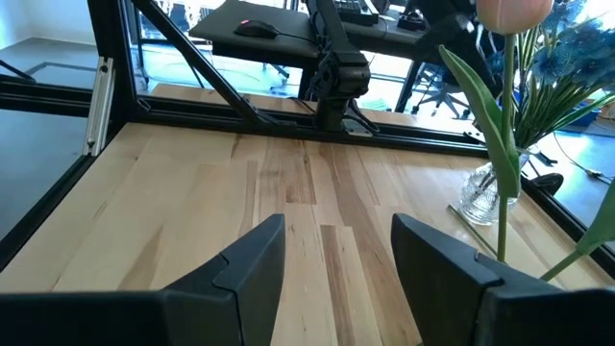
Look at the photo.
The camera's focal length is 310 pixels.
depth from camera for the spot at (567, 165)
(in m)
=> Approx. 2.826 meters
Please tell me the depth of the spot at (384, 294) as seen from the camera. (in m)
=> Approx. 0.346 meters
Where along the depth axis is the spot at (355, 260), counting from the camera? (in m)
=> Approx. 0.378 meters
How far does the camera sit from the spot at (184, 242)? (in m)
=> Approx. 0.354 meters
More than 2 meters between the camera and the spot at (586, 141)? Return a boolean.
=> True
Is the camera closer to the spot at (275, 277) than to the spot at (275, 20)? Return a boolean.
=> True
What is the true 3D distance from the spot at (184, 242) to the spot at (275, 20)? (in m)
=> Approx. 0.942 meters
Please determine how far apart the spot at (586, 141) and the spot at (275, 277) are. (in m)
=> Approx. 4.511 meters
